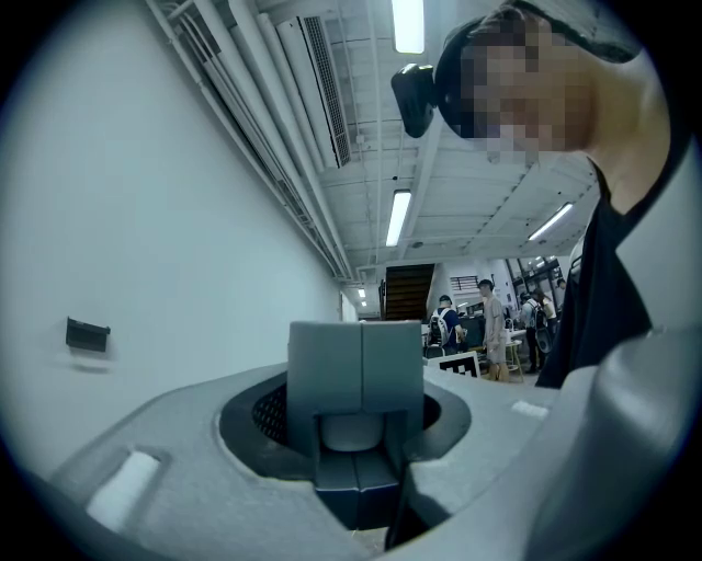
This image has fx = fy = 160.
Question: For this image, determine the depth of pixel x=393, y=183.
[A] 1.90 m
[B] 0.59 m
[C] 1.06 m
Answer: [A] 1.90 m

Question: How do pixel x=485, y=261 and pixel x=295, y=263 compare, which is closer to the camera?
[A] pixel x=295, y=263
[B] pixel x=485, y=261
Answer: [A] pixel x=295, y=263

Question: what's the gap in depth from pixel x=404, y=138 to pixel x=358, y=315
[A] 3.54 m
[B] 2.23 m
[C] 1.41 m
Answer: [A] 3.54 m

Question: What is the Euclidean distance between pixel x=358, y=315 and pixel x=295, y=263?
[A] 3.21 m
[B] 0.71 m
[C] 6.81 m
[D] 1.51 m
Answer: [A] 3.21 m

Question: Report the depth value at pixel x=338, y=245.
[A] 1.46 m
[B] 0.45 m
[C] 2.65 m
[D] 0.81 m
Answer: [C] 2.65 m

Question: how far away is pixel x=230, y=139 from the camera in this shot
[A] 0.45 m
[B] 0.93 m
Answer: [B] 0.93 m

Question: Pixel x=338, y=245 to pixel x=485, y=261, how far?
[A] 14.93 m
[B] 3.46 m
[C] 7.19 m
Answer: [B] 3.46 m

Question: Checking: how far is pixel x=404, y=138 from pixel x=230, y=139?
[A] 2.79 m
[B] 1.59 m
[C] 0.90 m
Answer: [B] 1.59 m

